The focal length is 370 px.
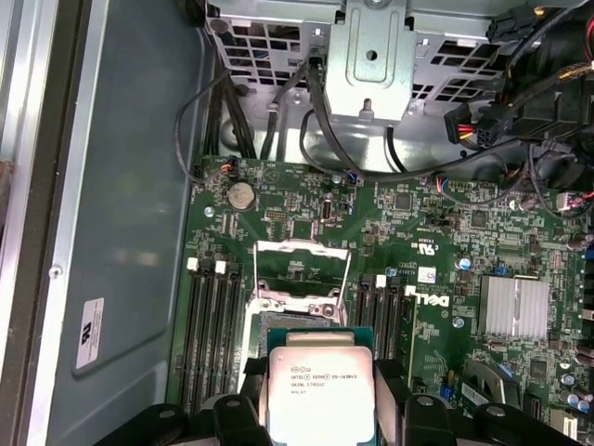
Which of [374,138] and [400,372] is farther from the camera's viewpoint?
[374,138]

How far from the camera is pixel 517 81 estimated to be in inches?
8.04

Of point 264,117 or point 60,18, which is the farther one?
point 264,117

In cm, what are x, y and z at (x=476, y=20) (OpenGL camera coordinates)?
(10.2, 11.7, -20.5)

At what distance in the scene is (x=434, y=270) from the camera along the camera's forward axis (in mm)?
275

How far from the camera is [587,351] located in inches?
10.33

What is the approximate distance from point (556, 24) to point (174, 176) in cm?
24.3

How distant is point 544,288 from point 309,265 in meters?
0.170

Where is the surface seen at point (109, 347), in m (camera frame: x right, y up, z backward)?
(-0.097, -0.062, -0.188)

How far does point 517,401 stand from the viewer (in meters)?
0.203

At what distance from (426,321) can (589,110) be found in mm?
167

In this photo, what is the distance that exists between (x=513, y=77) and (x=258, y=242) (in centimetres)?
19.4

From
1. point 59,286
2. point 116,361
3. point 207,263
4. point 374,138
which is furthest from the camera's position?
point 374,138

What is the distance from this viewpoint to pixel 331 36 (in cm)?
20.5

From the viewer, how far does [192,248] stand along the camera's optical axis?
0.919ft

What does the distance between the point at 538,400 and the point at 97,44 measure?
0.338 metres

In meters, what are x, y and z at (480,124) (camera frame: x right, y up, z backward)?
(0.098, 0.055, -0.195)

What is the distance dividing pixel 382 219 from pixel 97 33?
8.29 inches

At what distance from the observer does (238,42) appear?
9.31 inches

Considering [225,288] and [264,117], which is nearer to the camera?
[225,288]

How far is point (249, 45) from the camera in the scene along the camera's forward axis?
0.238 metres

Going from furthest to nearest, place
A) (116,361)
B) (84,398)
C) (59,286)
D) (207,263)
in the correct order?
(207,263)
(116,361)
(84,398)
(59,286)

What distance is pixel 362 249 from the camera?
27.8cm
